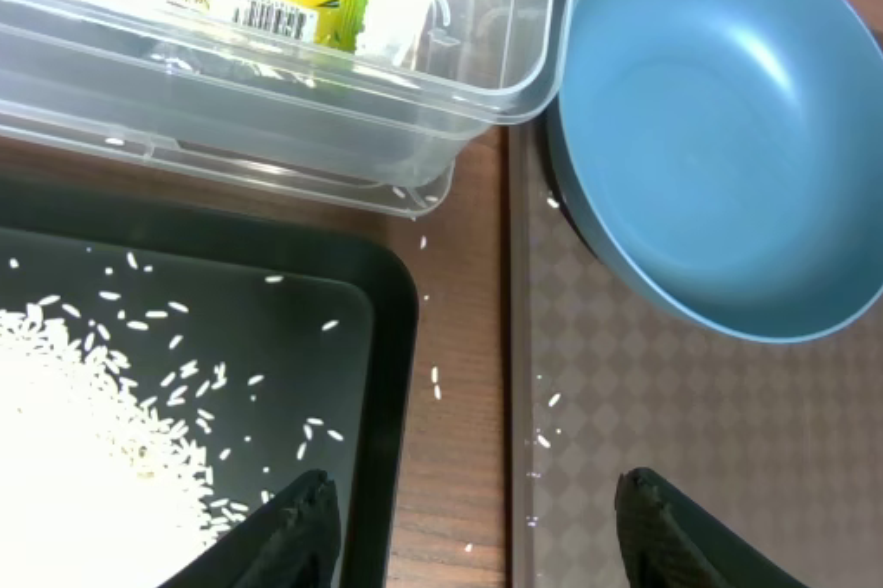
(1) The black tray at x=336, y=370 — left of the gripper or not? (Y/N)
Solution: Y
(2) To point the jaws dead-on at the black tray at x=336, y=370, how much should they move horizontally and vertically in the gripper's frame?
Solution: 55 mm left; 55 mm down
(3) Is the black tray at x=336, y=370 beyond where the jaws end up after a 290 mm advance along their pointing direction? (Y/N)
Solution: N
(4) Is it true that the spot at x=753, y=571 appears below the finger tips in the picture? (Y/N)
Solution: Y
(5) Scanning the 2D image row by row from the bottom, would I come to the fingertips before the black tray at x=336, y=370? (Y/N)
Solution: Y
